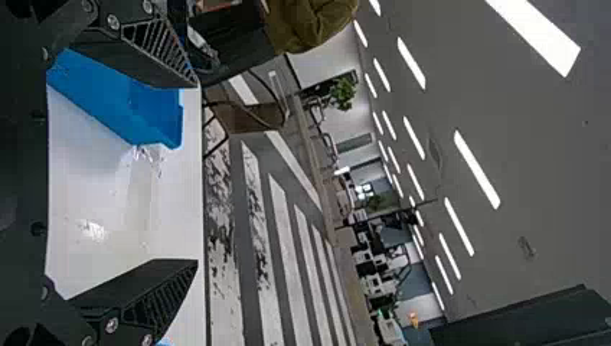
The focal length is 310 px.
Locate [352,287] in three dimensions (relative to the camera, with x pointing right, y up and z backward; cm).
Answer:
(97.3, -269.6, -725.1)

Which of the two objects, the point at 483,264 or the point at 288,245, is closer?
the point at 288,245

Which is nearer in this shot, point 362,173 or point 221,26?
point 221,26

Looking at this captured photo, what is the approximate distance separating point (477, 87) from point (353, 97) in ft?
17.354

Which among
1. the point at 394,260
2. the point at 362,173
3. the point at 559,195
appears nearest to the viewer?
the point at 559,195

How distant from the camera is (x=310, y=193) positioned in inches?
263.78

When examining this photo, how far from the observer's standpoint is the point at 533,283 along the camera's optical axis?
12.850ft

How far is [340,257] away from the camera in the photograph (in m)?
7.386

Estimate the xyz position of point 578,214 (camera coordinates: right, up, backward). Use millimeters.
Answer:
(2254, -358, -2607)

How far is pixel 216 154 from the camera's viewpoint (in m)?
2.723

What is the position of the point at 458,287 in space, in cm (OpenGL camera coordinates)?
(396.2, -309.9, -829.6)

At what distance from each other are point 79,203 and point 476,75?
13.367 feet

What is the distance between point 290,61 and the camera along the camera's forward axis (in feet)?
29.442

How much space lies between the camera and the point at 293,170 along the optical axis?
5.724 metres

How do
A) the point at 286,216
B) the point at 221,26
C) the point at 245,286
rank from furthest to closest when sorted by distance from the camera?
the point at 286,216
the point at 245,286
the point at 221,26

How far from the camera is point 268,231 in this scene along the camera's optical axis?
3.352m

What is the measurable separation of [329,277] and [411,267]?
272.96 inches

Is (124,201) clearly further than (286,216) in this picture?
No

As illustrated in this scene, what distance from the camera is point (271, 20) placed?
4.642 ft

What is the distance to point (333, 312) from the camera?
194.43 inches

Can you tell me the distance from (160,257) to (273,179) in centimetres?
370.5

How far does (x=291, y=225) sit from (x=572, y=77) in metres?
3.333

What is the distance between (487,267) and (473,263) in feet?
2.816
